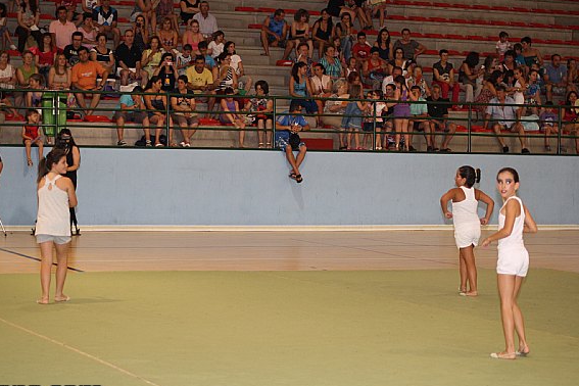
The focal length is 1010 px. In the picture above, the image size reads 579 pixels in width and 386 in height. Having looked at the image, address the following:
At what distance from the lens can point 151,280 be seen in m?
12.9

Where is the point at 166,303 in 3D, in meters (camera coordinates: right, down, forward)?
(-1.31, 1.18, 10.79)

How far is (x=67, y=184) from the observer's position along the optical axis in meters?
10.6

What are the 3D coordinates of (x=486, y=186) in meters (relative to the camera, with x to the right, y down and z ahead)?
(4.63, -0.16, 23.83)

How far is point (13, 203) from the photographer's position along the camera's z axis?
20.9 m

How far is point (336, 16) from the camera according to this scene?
28.2 metres

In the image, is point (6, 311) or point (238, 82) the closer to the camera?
point (6, 311)

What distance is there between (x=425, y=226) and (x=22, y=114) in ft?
31.0

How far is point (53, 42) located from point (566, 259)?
1311cm

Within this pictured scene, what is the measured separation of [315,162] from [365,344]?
14.3 meters

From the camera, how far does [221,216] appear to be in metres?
22.2

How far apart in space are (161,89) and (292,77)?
3.24 meters

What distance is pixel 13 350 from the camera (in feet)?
26.1

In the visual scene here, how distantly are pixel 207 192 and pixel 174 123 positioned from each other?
183cm

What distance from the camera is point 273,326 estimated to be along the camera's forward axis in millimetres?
9372

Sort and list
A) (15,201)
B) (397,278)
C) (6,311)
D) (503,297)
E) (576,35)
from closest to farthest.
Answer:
(503,297), (6,311), (397,278), (15,201), (576,35)

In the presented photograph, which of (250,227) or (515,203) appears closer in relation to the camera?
(515,203)

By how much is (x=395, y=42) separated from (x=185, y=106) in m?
7.66

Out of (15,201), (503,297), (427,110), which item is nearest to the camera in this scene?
(503,297)

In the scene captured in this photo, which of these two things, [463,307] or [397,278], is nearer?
[463,307]

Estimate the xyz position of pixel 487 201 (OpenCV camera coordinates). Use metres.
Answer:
(2.37, 0.10, 12.13)

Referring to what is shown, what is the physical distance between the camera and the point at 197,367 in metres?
7.44

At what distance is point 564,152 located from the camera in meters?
26.3
